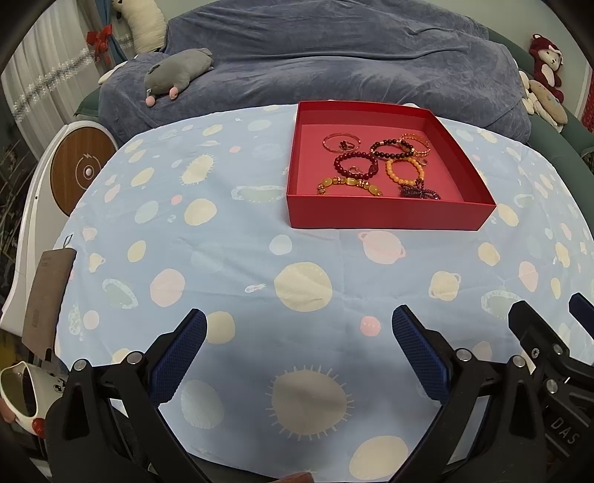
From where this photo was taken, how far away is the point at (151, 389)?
Estimated at 5.4cm.
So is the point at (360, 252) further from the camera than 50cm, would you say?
no
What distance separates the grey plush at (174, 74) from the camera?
70.5cm or so.
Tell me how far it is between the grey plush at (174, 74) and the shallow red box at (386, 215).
Straight line: 107.8cm.
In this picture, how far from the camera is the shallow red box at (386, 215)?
I'd estimate 21.8cm.
